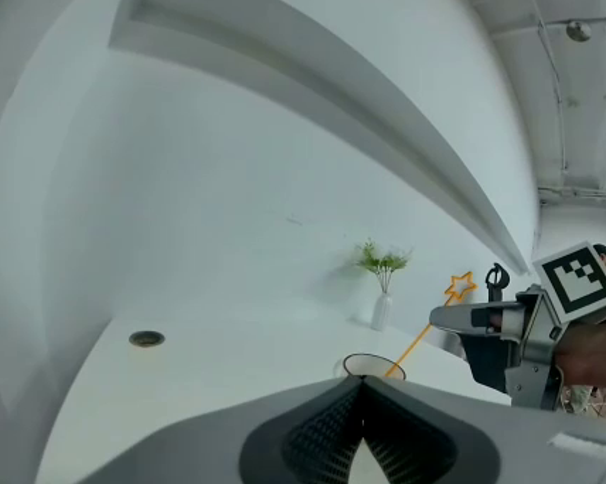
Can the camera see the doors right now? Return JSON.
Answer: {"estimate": false}
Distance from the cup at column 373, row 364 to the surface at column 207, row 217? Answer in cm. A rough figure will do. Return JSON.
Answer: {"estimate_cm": 45}
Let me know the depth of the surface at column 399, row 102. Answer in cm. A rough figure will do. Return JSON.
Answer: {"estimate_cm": 58}
